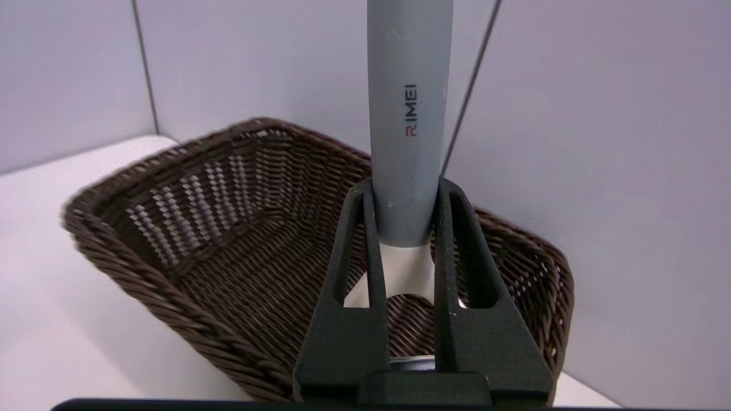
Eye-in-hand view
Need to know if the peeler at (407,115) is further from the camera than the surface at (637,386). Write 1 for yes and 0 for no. 0
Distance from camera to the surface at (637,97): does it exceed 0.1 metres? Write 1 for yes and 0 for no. 1
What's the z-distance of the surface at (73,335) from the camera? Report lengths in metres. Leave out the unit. 0.27
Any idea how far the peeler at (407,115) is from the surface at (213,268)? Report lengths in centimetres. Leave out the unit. 29
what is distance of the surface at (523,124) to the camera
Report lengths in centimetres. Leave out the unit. 25
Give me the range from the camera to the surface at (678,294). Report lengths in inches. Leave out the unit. 10
